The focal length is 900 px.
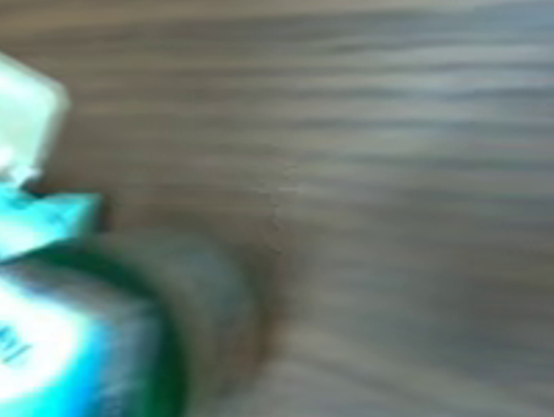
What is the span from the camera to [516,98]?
0.258m

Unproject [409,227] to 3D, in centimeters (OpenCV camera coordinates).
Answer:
(3.7, 0.6, 27.0)

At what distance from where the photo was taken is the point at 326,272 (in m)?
0.278

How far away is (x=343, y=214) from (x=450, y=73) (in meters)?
0.050

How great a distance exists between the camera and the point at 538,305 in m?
0.260

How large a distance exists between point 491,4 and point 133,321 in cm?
13.4

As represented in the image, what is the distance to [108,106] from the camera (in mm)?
298

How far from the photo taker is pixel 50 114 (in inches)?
11.96

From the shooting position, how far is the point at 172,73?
0.949ft

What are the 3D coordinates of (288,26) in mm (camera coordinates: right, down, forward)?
(2, -55, 276)

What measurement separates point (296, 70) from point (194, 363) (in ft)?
0.323

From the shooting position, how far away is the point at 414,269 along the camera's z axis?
0.886ft

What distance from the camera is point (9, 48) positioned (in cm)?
30.8

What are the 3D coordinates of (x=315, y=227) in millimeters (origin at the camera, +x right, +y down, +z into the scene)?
(11, 6, 278)

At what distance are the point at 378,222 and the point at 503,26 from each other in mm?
63

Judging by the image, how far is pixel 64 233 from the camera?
0.276 metres

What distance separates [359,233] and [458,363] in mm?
46

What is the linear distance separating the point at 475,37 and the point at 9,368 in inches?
6.15

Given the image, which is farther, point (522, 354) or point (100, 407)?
point (522, 354)

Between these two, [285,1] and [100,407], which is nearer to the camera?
[100,407]

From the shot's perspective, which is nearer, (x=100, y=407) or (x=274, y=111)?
(x=100, y=407)
